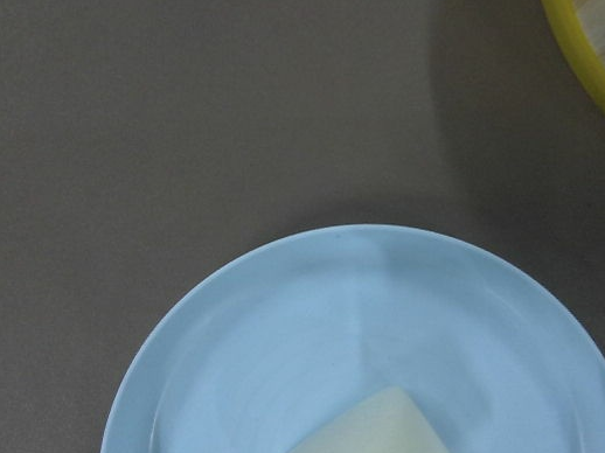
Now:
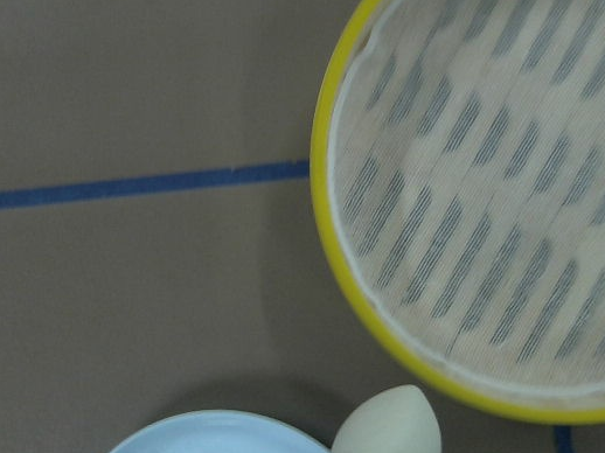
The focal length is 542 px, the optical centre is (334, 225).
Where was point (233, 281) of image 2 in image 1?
[383, 74]
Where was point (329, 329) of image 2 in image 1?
[524, 148]
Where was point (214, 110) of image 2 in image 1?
out of view
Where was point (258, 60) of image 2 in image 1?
out of view
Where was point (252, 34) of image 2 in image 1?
out of view
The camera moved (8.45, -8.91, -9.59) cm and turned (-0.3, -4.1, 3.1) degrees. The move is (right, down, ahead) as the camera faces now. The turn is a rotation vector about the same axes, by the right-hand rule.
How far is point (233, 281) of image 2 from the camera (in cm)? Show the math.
Same point in image 1: (383, 74)
Lens distortion: small
Corrected for the turn = (383, 74) rotated by (0.3, 4.1, -3.1) degrees = (414, 66)
Shift in y = 66 − 281 = -215 px
Pixels from centre = 66 − 225 = -159 px
Depth = (focal length × move down − pixels from centre × move ahead) ÷ shift = (542 × (-8.91) − (-159) × (-9.59)) ÷ (-215) = (-4829.22 − 1524.81) ÷ (-215) = -6354.03 ÷ (-215) = 29.6 cm
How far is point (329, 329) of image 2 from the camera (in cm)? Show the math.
Same point in image 1: (524, 148)
Lens distortion: small
Corrected for the turn = (524, 148) rotated by (0.3, 4.1, -3.1) degrees = (564, 131)
Shift in x = 564 − 329 = 235 px
Pixels from centre = 564 − 334 = 230 px
Depth = (focal length × move right − pixels from centre × move ahead) ÷ shift = (542 × 8.45 − 230 × (-9.59)) ÷ 235 = (4579.9 − (-2205.7)) ÷ 235 = 6785.6 ÷ 235 = 28.9 cm
